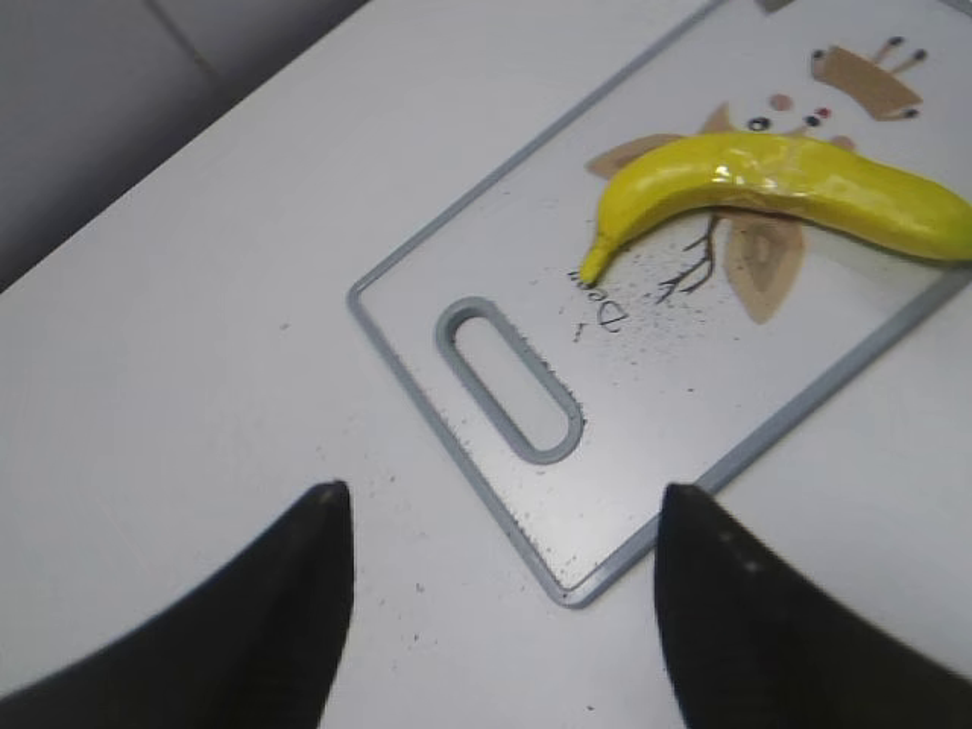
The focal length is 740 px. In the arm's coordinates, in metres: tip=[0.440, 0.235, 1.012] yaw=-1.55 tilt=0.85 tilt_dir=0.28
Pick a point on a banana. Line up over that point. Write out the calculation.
Banana: at (775, 183)
Where the gripper would land: (650, 654)
Error right in the image: about 0.081 m
Error up in the image: about 0.209 m
Image right, in the arm's axes = (cos(yaw), sin(yaw)) = (cos(-1.55), sin(-1.55)) = (0.021, -1.000)
Image up, in the arm's axes = (-sin(yaw), cos(yaw)) = (1.000, 0.021)
Move = error right * image right + error up * image up = 0.081 * (0.021, -1.000) + 0.209 * (1.000, 0.021) = (0.211, -0.077) m
New position = tip + move = (0.440, 0.235) + (0.211, -0.077) = (0.651, 0.158) m
Distance to move = sqrt(0.211^2 + (-0.077)^2) = 0.225 m
Lined up before moving (within 0.02 m)? 0.225 >= 0.02, so no
